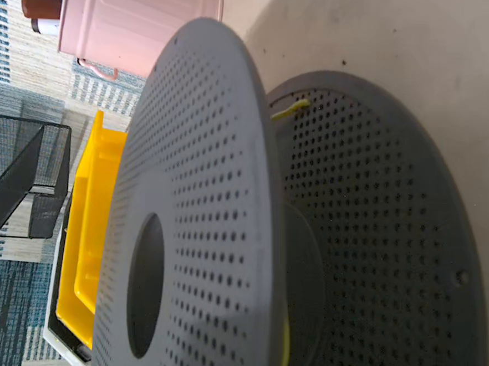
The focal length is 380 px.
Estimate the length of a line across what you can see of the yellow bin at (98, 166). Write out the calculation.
True span ≈ 17.9 cm
Opposite edges: (72, 332), (105, 129)
Span in the image = √((105 − 72)² + (332 − 129)²) = 206 px
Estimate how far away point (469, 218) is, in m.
0.11
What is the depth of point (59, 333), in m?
0.44
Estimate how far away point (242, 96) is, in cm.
9.4
